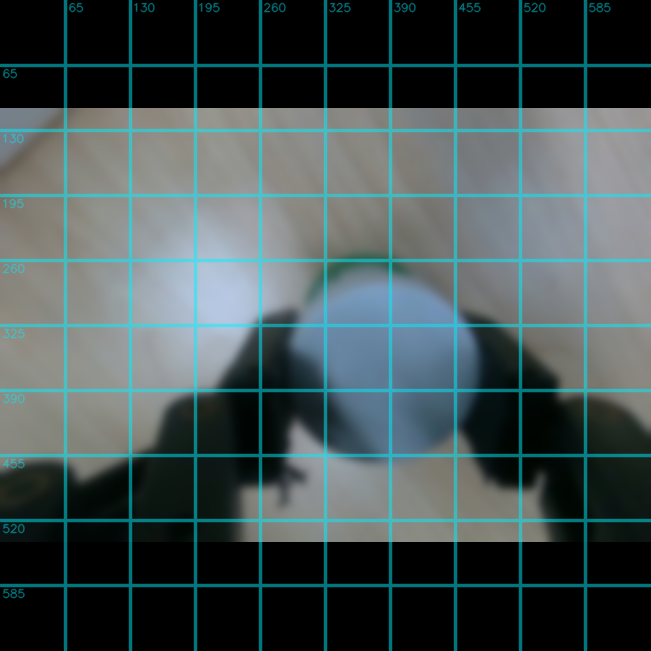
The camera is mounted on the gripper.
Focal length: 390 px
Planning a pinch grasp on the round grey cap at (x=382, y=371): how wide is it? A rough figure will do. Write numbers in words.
Four centimetres.

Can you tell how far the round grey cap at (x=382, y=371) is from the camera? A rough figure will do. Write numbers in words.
Eight centimetres.

